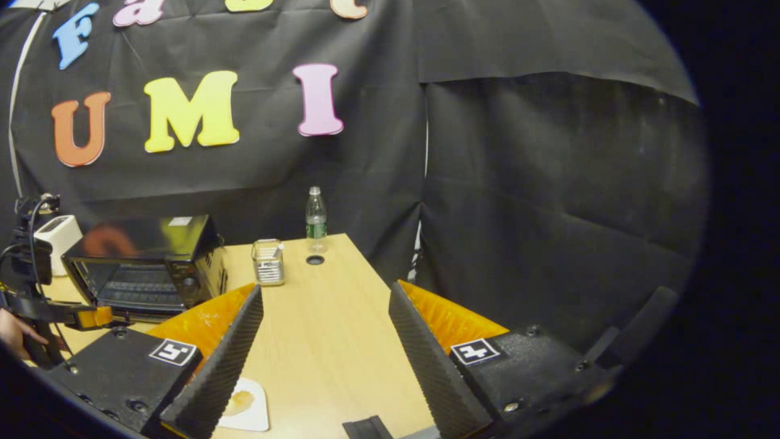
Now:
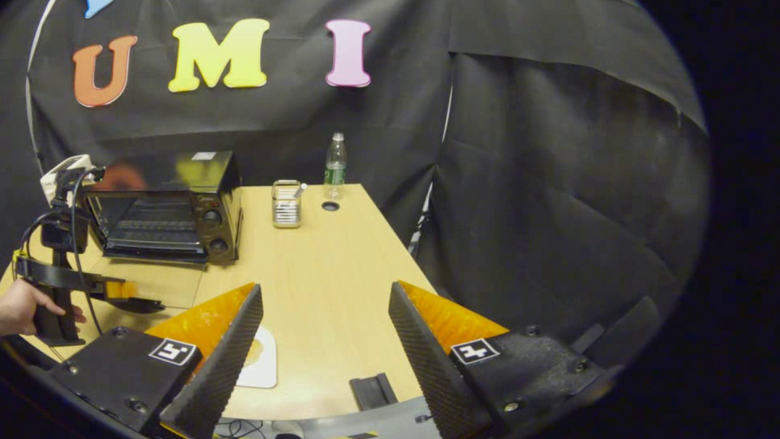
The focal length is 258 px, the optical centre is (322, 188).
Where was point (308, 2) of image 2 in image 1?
[273, 47]
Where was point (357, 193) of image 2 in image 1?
[342, 244]
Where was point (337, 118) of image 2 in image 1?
[315, 168]
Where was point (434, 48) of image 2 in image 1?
[405, 82]
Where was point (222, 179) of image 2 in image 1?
[197, 244]
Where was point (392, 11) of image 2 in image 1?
[358, 48]
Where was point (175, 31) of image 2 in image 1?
[146, 88]
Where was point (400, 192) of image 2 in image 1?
[388, 235]
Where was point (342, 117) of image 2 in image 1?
[320, 167]
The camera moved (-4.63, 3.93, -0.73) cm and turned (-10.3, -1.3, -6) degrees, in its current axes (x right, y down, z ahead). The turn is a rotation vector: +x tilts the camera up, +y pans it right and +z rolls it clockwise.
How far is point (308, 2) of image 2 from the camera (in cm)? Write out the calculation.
Match in image 1: (273, 47)
Lens distortion: too large to triangulate
Estimated depth: about 71.6 cm
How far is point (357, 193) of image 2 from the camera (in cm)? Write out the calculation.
Match in image 1: (342, 244)
Lens distortion: too large to triangulate
Estimated depth: about 88.9 cm
